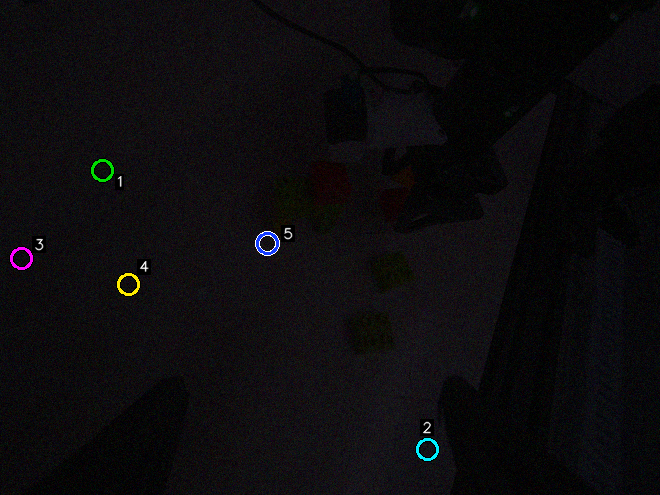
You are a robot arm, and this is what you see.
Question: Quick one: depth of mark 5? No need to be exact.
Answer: 283 mm.

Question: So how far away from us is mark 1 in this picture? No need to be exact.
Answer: 267 mm.

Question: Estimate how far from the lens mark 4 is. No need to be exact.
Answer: 233 mm.

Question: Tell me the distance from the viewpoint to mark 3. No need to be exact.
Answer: 217 mm.

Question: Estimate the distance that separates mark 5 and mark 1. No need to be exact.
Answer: 188 mm.

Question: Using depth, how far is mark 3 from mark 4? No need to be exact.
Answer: 92 mm.

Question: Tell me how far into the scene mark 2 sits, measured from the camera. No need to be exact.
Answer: 247 mm.

